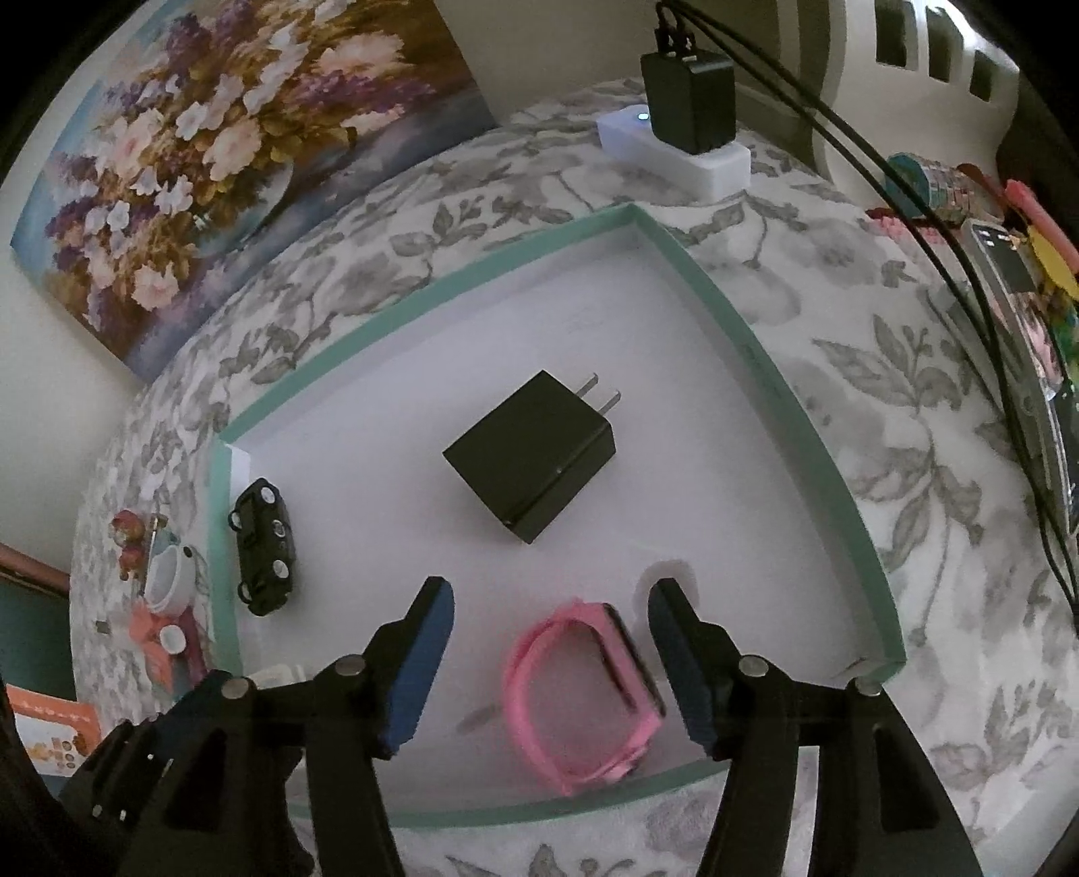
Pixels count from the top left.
Question: If the black toy car at pixel 256,519 and the black square wall charger at pixel 537,448 got mixed up and traded places, where would the black toy car at pixel 256,519 sit relative to the black square wall charger at pixel 537,448 afterward, left or right?
Answer: right

Question: If this image had been mistakenly mirrored left-to-right, on which side of the black square wall charger at pixel 537,448 would the black toy car at pixel 256,519 appear, right or left?
Answer: right

